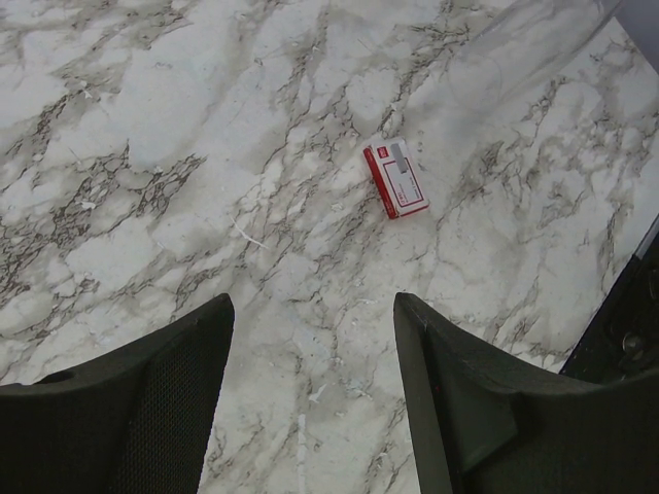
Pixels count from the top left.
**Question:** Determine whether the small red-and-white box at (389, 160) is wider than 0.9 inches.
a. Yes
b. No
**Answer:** a.

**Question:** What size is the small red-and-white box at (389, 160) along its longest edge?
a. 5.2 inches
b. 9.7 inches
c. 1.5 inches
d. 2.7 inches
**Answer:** d.

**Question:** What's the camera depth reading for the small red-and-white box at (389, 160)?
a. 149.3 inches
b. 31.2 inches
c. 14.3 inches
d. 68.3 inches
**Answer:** c.

